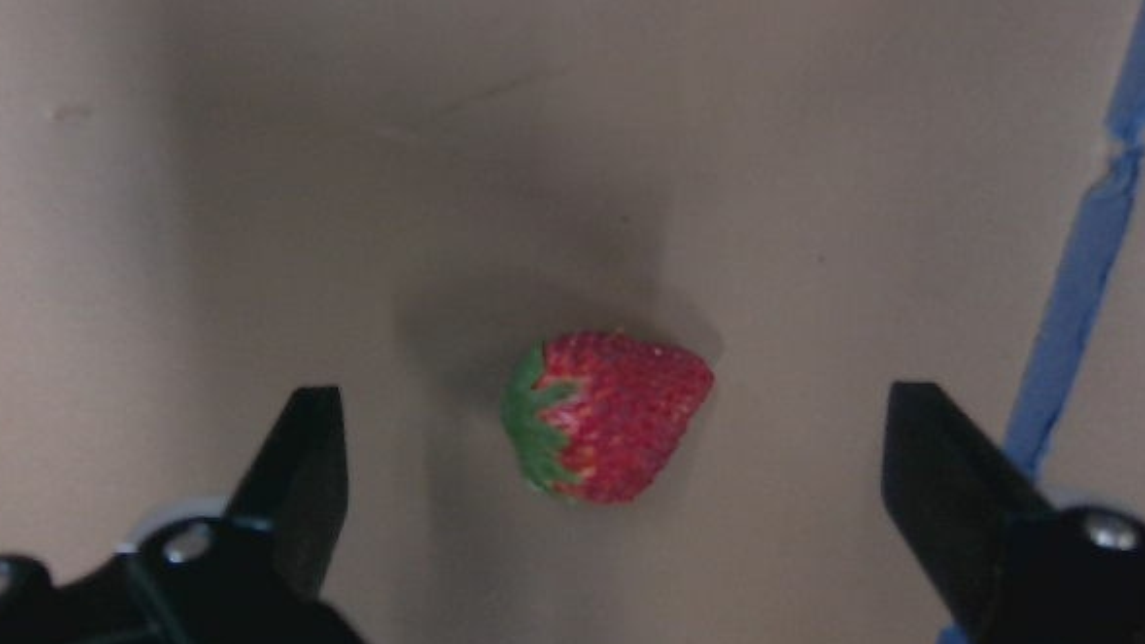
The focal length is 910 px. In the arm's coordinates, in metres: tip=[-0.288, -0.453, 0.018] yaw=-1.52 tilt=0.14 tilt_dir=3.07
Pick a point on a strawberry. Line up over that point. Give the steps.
Strawberry: pixel (597, 405)
Where the gripper would land: (611, 417)
Offset right in the image ≈ -0.003 m
Offset up in the image ≈ 0.005 m
Image right, in the arm's axes = (cos(yaw), sin(yaw)) = (cos(-1.52), sin(-1.52)) = (0.051, -0.999)
Image up, in the arm's axes = (-sin(yaw), cos(yaw)) = (0.999, 0.051)
Move = offset right × image right + offset up × image up = -0.003 × (0.051, -0.999) + 0.005 × (0.999, 0.051) = (0.005, 0.003) m
Target = tip + move = (-0.288, -0.453) + (0.005, 0.003) = (-0.283, -0.450) m
Length of the move = √(0.005² + 0.003²) = 0.006 m
Lined up before moving (within 0.02 m)? 0.006 < 0.02, so yes
